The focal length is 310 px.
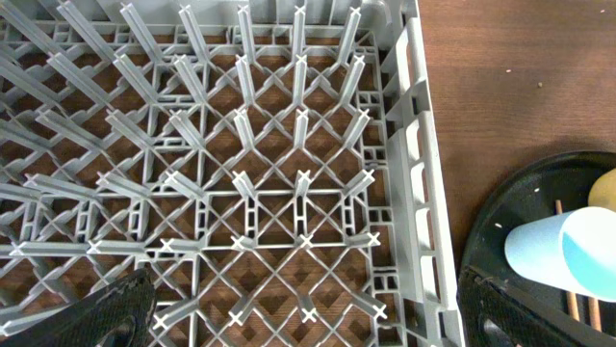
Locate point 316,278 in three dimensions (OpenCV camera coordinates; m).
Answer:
(0.007, 0.105, 0.317)

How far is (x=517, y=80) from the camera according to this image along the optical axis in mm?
403

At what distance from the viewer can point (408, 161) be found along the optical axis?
29.5 cm

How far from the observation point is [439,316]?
25.1 cm

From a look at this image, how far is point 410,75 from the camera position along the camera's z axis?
30.8 centimetres

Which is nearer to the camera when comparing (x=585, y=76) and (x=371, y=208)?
(x=371, y=208)

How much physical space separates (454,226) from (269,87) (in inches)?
10.36

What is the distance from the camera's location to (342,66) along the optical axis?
374 mm

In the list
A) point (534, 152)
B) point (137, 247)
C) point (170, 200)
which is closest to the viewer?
point (137, 247)

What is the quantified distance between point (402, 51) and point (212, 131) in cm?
21.7

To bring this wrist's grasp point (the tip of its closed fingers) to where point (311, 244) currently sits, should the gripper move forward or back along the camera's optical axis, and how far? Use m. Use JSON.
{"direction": "forward", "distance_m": 0.219}

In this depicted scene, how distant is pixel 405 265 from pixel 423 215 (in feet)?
0.187

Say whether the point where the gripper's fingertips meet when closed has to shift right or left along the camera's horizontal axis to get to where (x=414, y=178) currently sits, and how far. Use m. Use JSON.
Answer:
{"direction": "right", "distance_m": 0.098}

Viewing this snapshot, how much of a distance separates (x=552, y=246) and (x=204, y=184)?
1.092 ft

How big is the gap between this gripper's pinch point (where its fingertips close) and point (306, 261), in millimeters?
232

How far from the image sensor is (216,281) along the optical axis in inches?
12.17

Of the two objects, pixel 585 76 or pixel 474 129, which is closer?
pixel 474 129

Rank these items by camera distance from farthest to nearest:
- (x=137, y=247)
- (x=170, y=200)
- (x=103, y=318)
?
(x=170, y=200) > (x=137, y=247) > (x=103, y=318)

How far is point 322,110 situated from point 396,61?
0.095 meters

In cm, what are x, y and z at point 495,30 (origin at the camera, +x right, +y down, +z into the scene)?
(25.3, -19.6, 42.1)

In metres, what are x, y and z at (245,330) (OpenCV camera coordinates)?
(-0.062, 0.152, 0.305)

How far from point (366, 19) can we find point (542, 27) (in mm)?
264

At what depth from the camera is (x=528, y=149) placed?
1.243ft

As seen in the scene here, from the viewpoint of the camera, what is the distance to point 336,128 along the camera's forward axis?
0.358 m

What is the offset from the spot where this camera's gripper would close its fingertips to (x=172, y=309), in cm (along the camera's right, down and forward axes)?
(-10.7, 7.3, 15.0)

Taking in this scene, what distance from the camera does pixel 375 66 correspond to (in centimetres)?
37.5

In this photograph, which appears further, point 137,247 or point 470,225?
point 470,225
